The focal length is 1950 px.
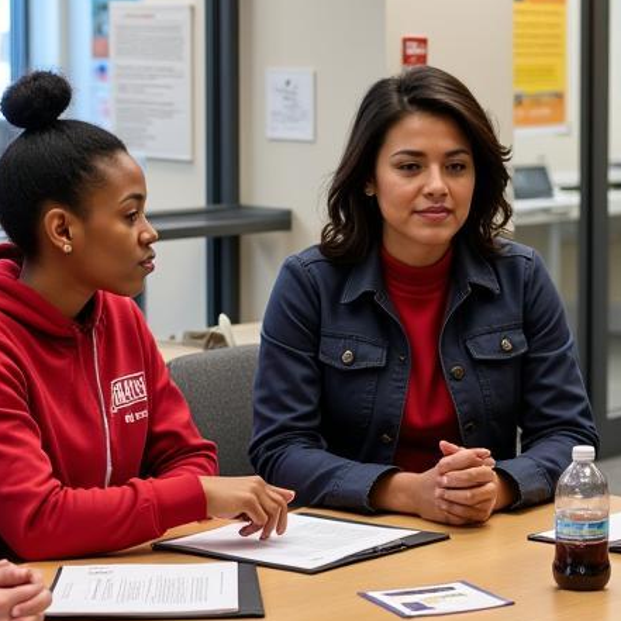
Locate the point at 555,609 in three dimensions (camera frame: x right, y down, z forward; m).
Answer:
(0.30, 0.37, 2.41)

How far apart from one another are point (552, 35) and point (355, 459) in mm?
3601

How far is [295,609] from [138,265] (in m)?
0.69

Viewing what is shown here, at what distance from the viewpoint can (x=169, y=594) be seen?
2.44 m

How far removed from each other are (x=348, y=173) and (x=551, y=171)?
11.6 feet

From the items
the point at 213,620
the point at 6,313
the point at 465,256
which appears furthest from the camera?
the point at 465,256

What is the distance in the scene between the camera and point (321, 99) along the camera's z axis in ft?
19.3

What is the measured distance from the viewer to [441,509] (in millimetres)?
2914

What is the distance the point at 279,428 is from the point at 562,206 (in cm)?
376

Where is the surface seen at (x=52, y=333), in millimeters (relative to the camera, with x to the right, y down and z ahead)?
(-371, 33, 2842)

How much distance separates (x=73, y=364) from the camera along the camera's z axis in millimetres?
2879

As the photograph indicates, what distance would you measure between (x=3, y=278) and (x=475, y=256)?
877mm

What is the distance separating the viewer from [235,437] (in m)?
3.46

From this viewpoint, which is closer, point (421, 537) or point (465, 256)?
point (421, 537)

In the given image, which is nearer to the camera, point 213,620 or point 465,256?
point 213,620

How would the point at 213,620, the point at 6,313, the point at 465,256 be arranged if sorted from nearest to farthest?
1. the point at 213,620
2. the point at 6,313
3. the point at 465,256

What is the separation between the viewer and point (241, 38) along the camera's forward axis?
19.9 feet

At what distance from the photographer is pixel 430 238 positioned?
127 inches

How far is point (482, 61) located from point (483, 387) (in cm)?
296

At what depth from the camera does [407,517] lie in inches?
118

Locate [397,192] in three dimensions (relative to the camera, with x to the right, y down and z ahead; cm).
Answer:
(15, -20, 326)

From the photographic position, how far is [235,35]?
19.9 ft

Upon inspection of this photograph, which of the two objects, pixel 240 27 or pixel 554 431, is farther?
pixel 240 27
